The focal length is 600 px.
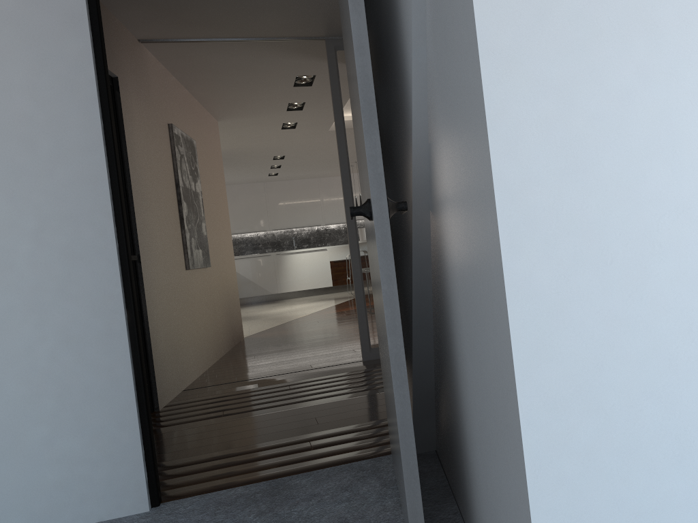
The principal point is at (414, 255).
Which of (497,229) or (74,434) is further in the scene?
(74,434)

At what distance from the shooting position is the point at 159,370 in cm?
385

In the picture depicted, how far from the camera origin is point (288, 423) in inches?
123

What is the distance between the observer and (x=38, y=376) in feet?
6.86

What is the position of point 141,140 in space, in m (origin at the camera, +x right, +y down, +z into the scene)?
(-1.83, -0.77, 4.02)

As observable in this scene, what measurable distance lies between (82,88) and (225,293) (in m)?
4.20

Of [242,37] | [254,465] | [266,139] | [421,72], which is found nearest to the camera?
[421,72]

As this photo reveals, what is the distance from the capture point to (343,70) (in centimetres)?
463

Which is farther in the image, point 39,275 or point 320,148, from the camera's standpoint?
point 320,148

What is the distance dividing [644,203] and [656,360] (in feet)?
0.86

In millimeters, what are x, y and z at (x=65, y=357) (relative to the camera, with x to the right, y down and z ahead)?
(-1233, 359, 2113)

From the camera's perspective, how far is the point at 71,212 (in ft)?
6.97

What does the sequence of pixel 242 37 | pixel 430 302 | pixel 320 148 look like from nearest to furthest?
pixel 430 302 → pixel 242 37 → pixel 320 148

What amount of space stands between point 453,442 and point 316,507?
56 centimetres

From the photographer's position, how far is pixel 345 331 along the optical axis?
253 inches

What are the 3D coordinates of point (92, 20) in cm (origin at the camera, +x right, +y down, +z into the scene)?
(-117, -85, 217)

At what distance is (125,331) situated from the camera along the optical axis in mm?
2167

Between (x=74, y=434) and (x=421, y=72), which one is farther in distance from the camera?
(x=74, y=434)

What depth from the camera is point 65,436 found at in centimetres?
211

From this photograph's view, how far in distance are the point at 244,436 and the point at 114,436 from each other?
89cm

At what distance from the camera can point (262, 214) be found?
12629 millimetres

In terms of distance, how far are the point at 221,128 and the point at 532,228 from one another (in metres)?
6.90

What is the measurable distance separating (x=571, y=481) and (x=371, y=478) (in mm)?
1420
